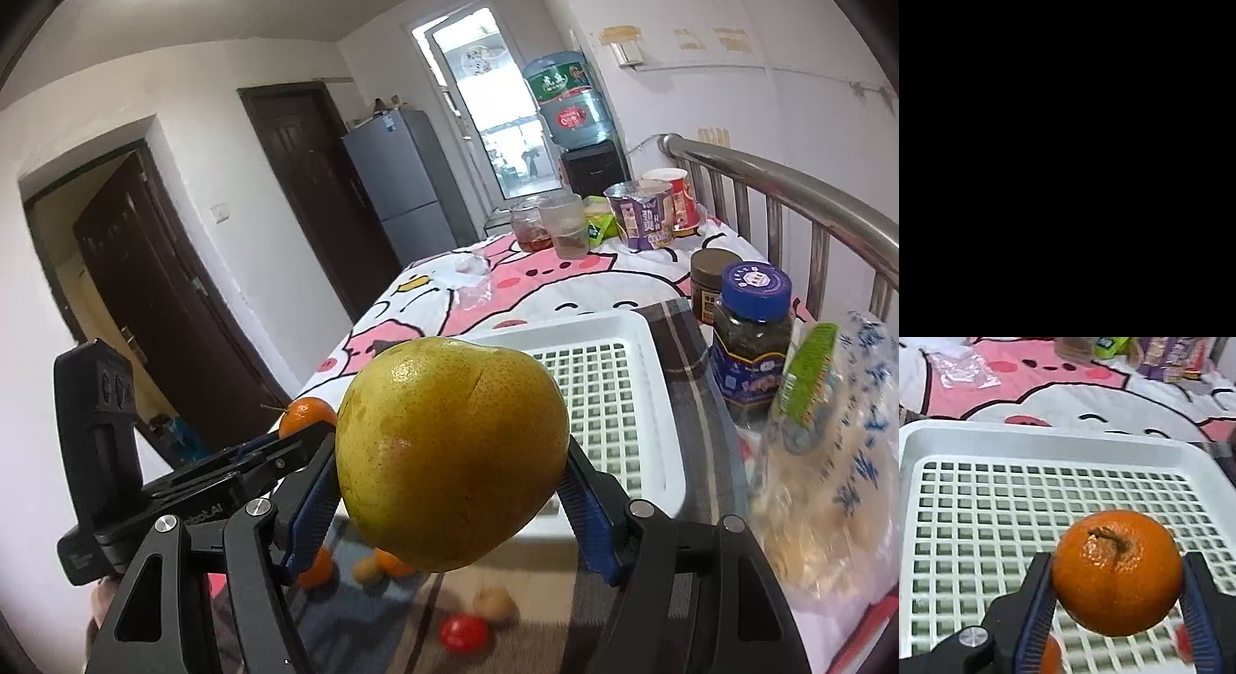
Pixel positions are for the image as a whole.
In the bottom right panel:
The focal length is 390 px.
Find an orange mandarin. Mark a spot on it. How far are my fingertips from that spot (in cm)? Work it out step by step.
Where the fingertips would meet: pixel (1115, 563), depth ≈ 13.1 cm
Orange mandarin: pixel (1117, 572), depth ≈ 9.8 cm
Ahead = object depth - fingertip depth = 9.8 - 13.1 = -3.3 cm
Right of the fingertips ≈ 0.1 cm
Down from the fingertips ≈ -0.6 cm
Total distance = sqrt(ahead^2 + right^2 + down^2) = sqrt((-3.3)^2 + 0.1^2 + (-0.6)^2) = 3.4 cm
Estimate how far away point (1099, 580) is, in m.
0.098
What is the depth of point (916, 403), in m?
0.399
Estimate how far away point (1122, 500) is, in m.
0.349
